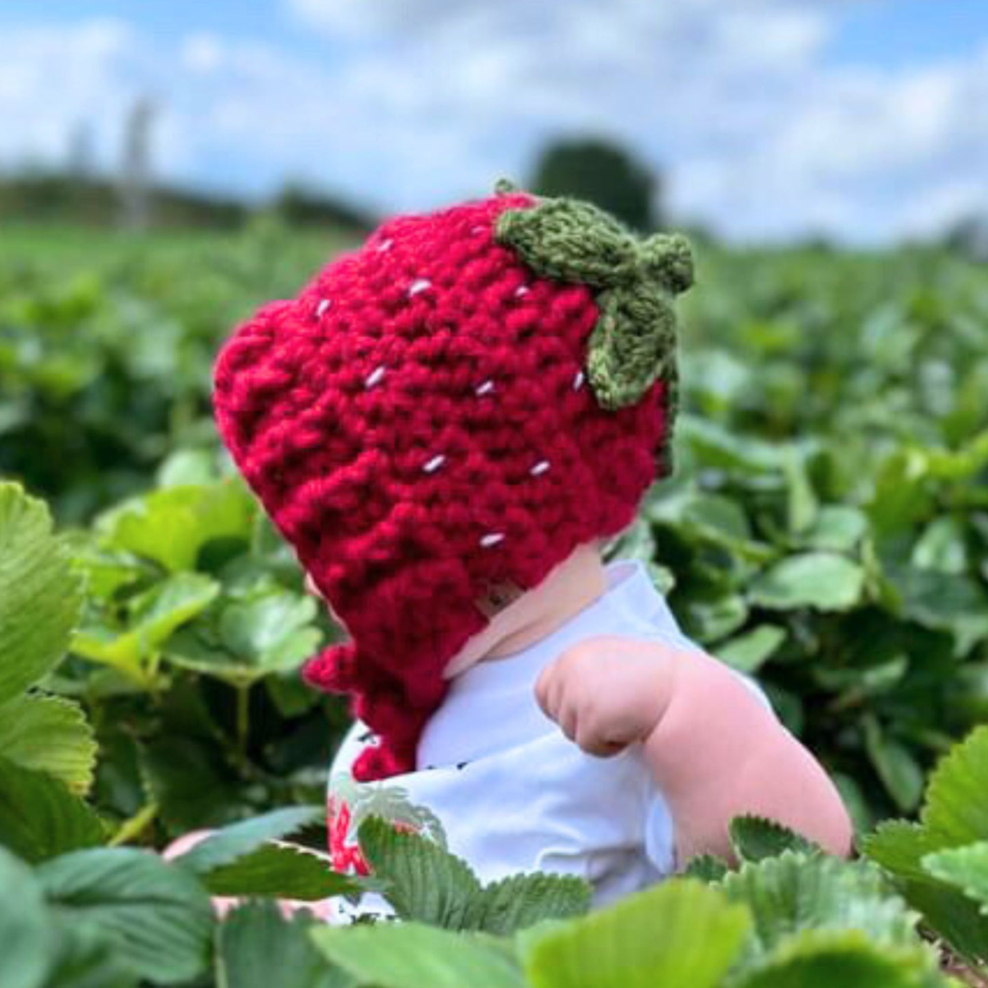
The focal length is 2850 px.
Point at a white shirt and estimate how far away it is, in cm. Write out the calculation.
Location: (528, 767)
Edges: (338, 865), (753, 686)
Size in pixels = sqrt((753 - 338)^2 + (865 - 686)^2) = 452 px
Physical size: about 17.5 cm
Depth = focal length * physical size / size in pixels = 2850 * 17.5 / 452 = 110.3 cm
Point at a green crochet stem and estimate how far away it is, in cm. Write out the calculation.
Location: (617, 286)
Edges: (548, 199), (675, 410)
Size in pixels = sqrt((675 - 548)^2 + (410 - 199)^2) = 246 px
Physical size: about 9.6 cm
Depth = focal length * physical size / size in pixels = 2850 * 9.6 / 246 = 111.2 cm
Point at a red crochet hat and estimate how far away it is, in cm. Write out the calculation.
Location: (452, 429)
Edges: (305, 670), (586, 208)
Size in pixels = sqrt((586 - 305)^2 + (670 - 208)^2) = 541 px
Physical size: about 20.9 cm
Depth = focal length * physical size / size in pixels = 2850 * 20.9 / 541 = 110.1 cm
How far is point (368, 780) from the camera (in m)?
1.16
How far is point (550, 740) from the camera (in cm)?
109.6
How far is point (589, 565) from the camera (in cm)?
114.2
